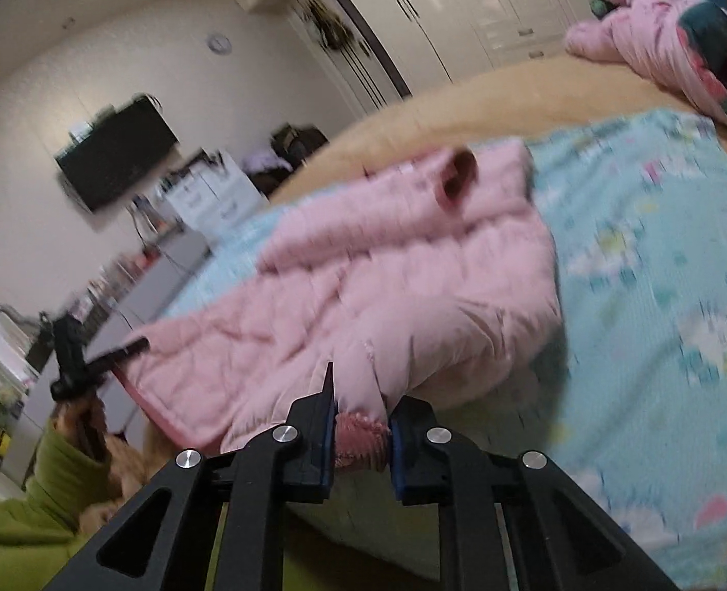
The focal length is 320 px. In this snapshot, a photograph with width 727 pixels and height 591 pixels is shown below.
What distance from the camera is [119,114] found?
4.423 feet

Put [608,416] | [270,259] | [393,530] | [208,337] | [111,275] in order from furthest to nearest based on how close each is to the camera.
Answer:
[111,275] → [270,259] → [208,337] → [393,530] → [608,416]

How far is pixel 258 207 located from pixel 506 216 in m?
1.91

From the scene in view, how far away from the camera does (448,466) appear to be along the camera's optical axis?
6.6cm

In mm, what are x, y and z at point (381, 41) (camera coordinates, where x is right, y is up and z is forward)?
(159, 2218, 2090)

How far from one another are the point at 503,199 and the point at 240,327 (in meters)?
0.42

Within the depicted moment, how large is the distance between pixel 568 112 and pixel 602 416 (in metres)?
0.70

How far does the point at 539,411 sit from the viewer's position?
0.20m

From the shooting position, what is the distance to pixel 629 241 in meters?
0.24

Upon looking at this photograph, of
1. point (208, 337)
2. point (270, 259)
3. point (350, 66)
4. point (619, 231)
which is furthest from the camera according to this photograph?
point (350, 66)

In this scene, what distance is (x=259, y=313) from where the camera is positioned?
0.48 metres

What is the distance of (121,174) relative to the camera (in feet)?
4.69

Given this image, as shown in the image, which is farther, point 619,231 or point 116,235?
point 116,235

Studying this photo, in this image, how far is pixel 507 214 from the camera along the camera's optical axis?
0.34 m

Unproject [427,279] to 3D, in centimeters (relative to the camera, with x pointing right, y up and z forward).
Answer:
(6.9, 1.7, 33.6)

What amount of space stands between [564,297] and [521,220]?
0.11 meters

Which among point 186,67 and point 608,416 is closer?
point 608,416

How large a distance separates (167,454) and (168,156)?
7.056 feet

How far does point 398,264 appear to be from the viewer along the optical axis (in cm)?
39.4

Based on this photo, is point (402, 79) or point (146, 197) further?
point (402, 79)

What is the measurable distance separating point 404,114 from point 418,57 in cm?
150.1

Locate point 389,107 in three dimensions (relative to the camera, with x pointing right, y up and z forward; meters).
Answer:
(0.156, 1.119, 1.638)

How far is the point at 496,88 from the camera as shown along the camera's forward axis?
0.96 meters
